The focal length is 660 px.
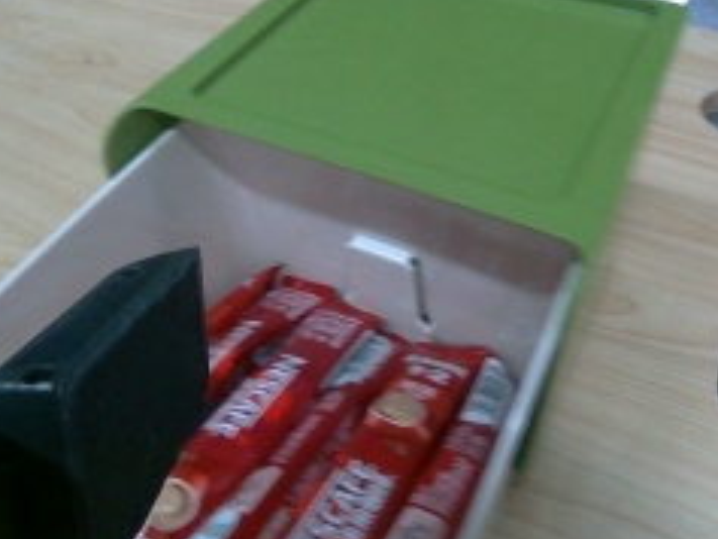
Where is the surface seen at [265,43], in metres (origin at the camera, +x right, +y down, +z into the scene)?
(-0.031, -0.076, 0.221)

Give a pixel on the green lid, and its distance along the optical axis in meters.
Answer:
(425, 65), 0.207 meters

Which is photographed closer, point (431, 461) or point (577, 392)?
point (431, 461)

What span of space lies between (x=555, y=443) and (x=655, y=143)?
0.197 metres

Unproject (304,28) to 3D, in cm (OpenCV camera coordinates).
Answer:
(-1.9, -8.3, 22.7)

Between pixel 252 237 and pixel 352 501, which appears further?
pixel 252 237

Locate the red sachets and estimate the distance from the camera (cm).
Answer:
(343,486), 17.0 cm

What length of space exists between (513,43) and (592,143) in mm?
58

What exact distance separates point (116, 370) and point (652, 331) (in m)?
0.262

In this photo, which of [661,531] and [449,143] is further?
[661,531]

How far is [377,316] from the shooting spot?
0.791 ft

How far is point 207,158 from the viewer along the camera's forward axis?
0.221 meters

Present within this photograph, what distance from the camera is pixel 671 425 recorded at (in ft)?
0.828

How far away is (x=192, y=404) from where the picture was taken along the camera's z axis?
8.8 cm

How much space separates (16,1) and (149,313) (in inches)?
21.74

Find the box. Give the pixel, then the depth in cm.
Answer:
(216, 216), 23.6 cm

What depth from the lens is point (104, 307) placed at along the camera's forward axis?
0.245ft

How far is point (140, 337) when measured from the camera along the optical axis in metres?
0.074

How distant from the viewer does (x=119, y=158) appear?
20.0 cm

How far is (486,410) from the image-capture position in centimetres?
20.5
